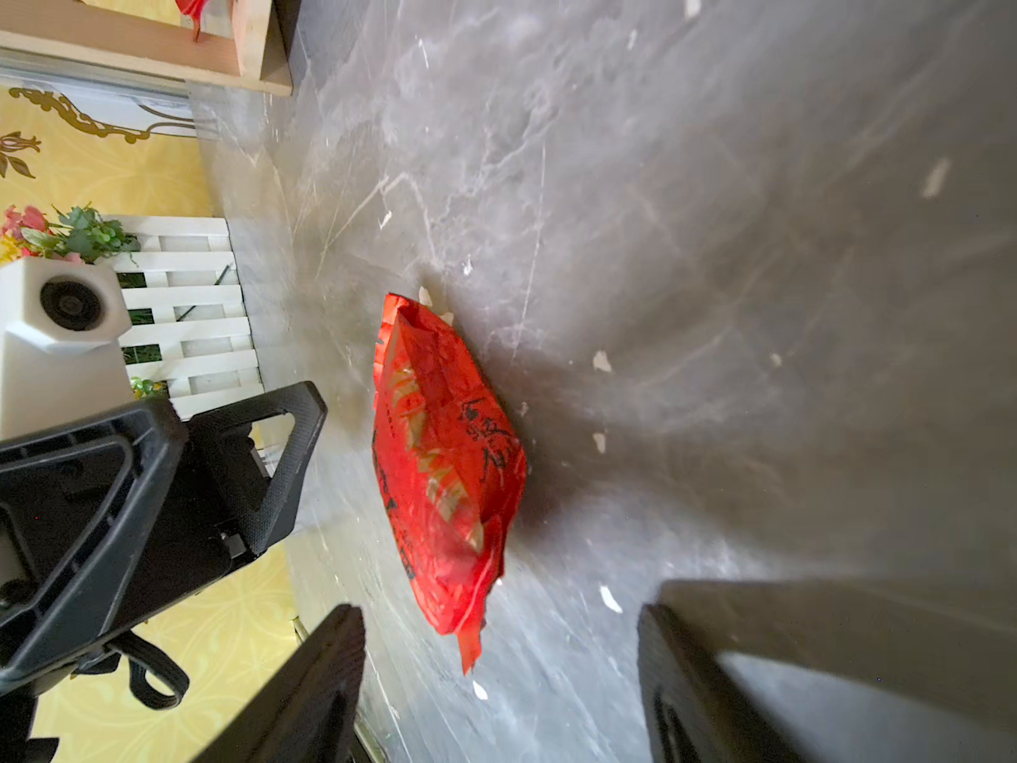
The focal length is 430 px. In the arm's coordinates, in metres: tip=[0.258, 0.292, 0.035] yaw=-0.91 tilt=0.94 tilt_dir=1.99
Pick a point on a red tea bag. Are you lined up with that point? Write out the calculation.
Red tea bag: pixel (449, 451)
Going straight down, the gripper lands at: (590, 569)
Error right in the image: about -0.028 m
Error up in the image: about 0.028 m
Image right, in the arm's axes = (cos(yaw), sin(yaw)) = (cos(-0.91), sin(-0.91)) = (0.614, -0.790)
Image up, in the arm's axes = (-sin(yaw), cos(yaw)) = (0.790, 0.614)
Move = error right * image right + error up * image up = -0.028 * (0.614, -0.790) + 0.028 * (0.790, 0.614) = (0.005, 0.039) m
New position = tip + move = (0.258, 0.292) + (0.005, 0.039) = (0.263, 0.331) m
Distance to move = sqrt(0.005^2 + 0.039^2) = 0.039 m
Lined up (within 0.02 m)? 0.039 >= 0.02, so no
